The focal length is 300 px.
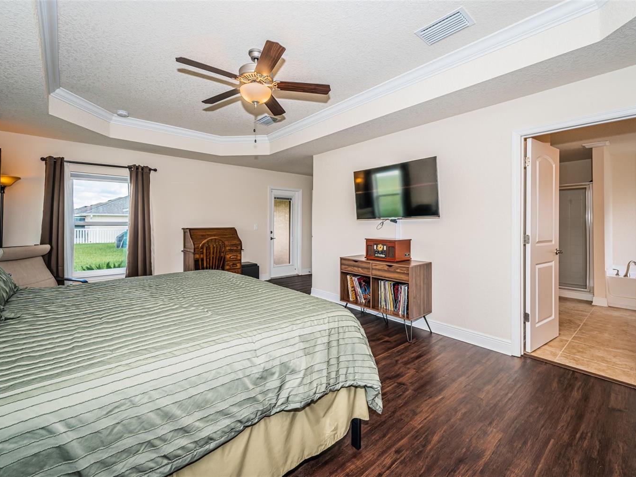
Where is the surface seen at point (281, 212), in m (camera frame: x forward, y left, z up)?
(6.58, 0.82, 0.57)

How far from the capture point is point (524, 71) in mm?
2260

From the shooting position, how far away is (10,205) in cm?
365

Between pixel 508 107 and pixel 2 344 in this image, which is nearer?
pixel 2 344

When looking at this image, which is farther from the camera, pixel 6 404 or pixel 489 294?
pixel 489 294

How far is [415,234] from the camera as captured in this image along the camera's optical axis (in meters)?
3.59

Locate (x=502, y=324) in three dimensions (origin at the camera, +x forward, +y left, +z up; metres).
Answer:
(2.88, -1.75, -0.82)

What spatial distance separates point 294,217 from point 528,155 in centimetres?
464

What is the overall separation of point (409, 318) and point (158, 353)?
259 centimetres

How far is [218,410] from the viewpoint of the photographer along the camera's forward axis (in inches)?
43.3

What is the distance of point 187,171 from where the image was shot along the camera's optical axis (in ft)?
16.6

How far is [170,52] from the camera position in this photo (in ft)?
7.86

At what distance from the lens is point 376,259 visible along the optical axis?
3.48 metres

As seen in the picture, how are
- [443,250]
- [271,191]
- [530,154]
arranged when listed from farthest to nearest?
[271,191]
[443,250]
[530,154]

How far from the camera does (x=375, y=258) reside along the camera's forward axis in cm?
350

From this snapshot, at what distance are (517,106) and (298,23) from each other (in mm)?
2076

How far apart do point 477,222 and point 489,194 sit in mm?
291

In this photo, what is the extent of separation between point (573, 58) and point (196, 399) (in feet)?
9.91

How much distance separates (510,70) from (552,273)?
2.09 metres

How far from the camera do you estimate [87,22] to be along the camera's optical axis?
2.01 metres

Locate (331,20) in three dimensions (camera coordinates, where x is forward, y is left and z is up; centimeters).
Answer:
(205, -9, 150)

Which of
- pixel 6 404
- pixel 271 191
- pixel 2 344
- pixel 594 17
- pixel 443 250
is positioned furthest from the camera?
pixel 271 191

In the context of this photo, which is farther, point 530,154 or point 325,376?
point 530,154
